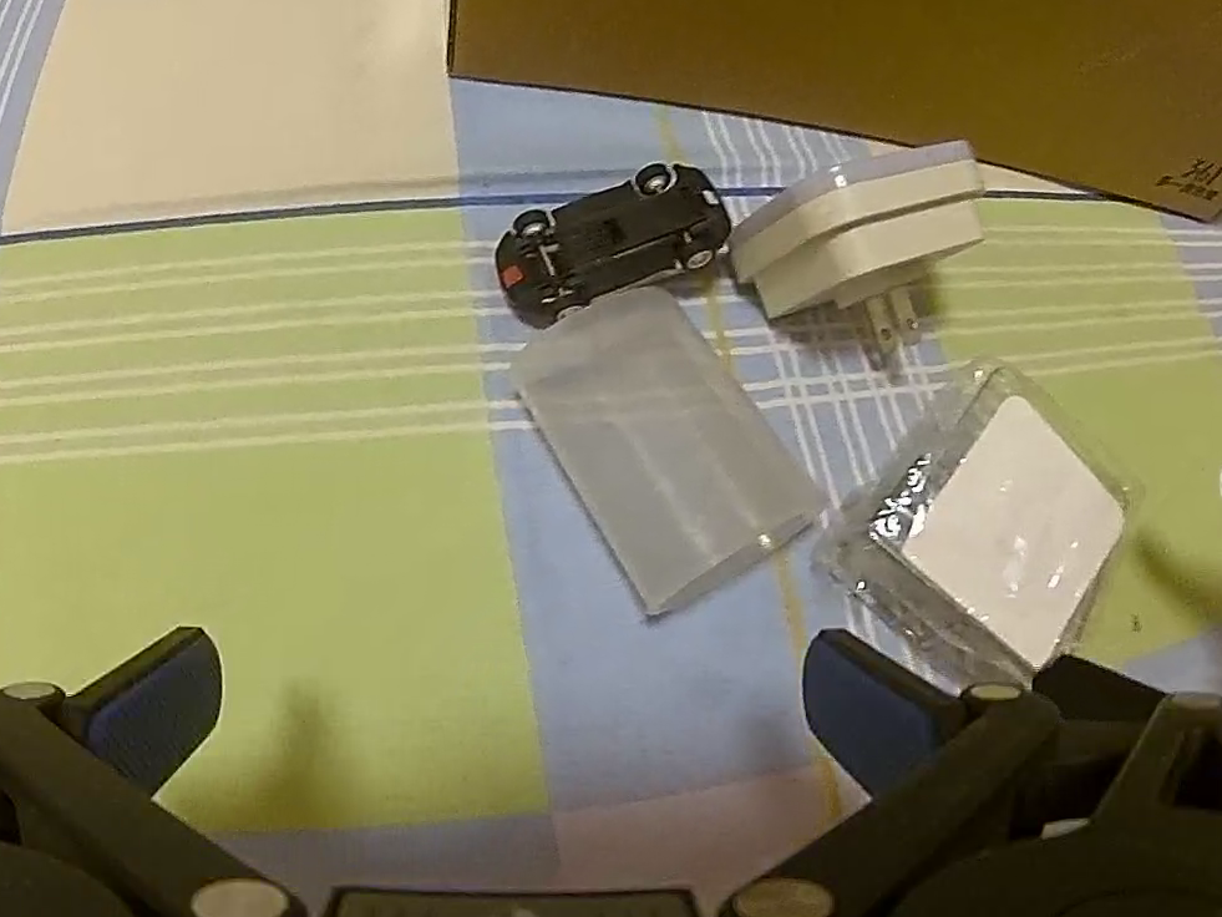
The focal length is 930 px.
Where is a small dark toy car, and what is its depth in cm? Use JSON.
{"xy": [660, 226], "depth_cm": 25.4}
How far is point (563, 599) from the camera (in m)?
0.228
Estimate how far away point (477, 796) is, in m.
0.204
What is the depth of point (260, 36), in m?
0.298
